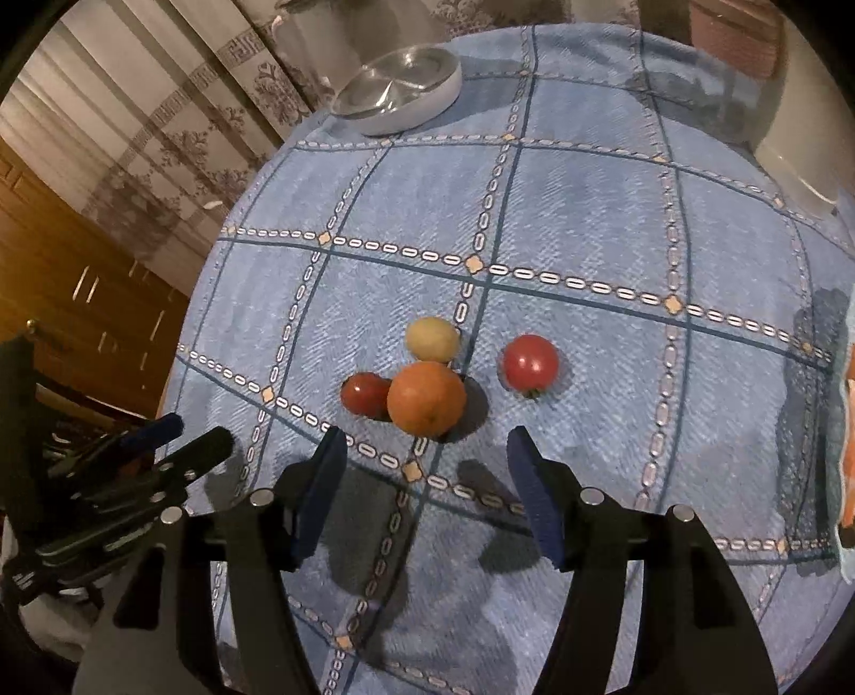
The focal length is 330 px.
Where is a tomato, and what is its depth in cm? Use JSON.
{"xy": [529, 360], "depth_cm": 15.3}
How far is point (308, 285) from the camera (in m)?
0.239
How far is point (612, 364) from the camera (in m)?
0.158
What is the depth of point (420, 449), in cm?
17.9
